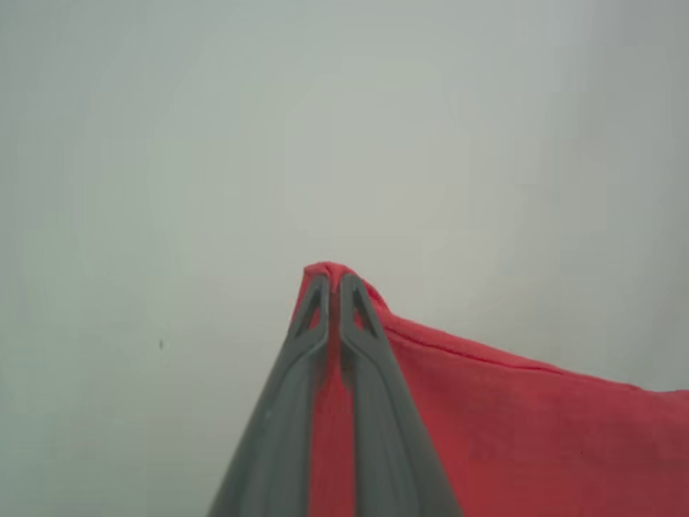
Find a pale wall and give the pixel.
158,180
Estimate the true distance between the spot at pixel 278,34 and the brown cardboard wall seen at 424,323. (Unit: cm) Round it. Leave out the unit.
Not in frame.
